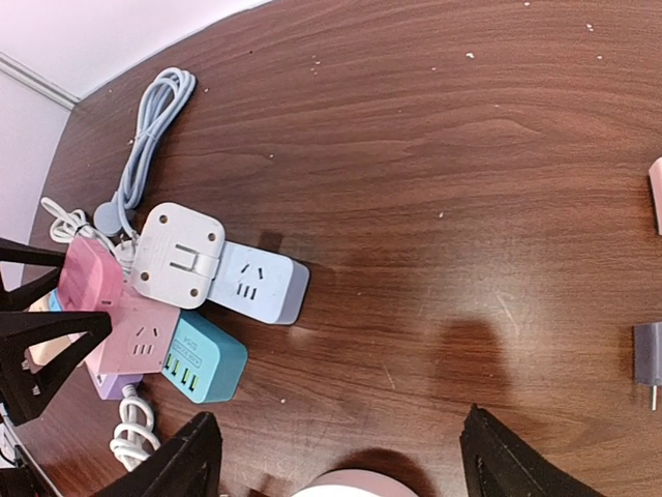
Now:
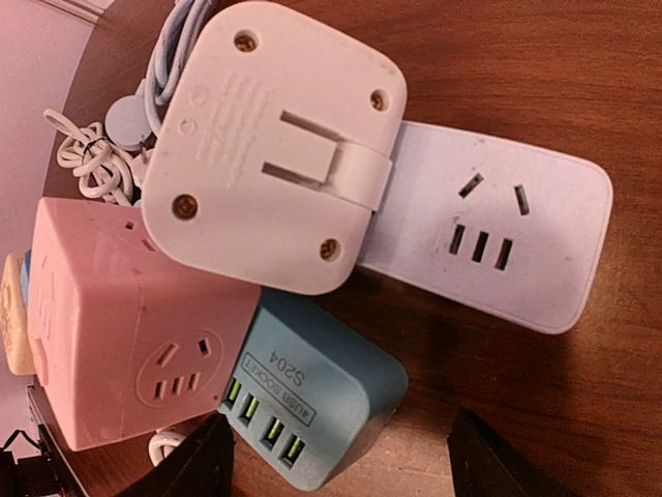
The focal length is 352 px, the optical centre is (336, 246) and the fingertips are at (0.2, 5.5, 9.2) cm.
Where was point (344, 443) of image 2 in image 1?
[212, 372]
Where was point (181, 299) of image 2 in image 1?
[145, 309]
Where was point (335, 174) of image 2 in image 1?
[195, 265]
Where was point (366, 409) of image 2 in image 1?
[219, 355]
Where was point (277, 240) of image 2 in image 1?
[175, 288]
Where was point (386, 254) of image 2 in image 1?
[217, 295]
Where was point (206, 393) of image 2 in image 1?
[155, 357]
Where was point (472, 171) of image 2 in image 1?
[245, 262]
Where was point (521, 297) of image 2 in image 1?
[258, 310]
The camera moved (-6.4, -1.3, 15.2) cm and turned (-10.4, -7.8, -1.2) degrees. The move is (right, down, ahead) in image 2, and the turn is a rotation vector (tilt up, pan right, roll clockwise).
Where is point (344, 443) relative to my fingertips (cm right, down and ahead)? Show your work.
In image 1: (212, 372)
Lens distortion: noticeable, but triangulation still works here
With the camera's turn undone = (212, 372) rotated by (10.4, 7.8, 1.2) degrees = (266, 298)
Disparity in y = 298 - 443 = -145 px
Pixels from centre = 298 - 246 = 52 px
Depth = (focal length × move down - pixels from centre × move ahead) / disparity = (352 × (-1.3) - 52 × 15.2) / (-145) = (-457.6 - 790.4) / (-145) = -1248 / (-145) = 8.6 cm
Right of the camera ≈ 0.2 cm
Down from the camera ≈ 5.4 cm
Offset = (right, down, depth) - fingertips = (0.2, 5.4, 8.6) - (0.2, 5.5, 9.2) = (0.0, -0.1, -0.6) cm
Would closing now pinch that exact spot? yes
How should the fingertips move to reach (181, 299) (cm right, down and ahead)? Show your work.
In image 1: (145, 309)
Lens distortion: too large to triangulate
Estimated depth ≈ 8.2 cm
Right of the camera ≈ -3.9 cm
Down from the camera ≈ 1.3 cm
Offset = (right, down, depth) - fingertips = (-3.9, 1.3, 8.2) - (0.2, 5.5, 9.2) = (-4.1, -4.2, -1.0) cm
Would closing now pinch that exact spot? no
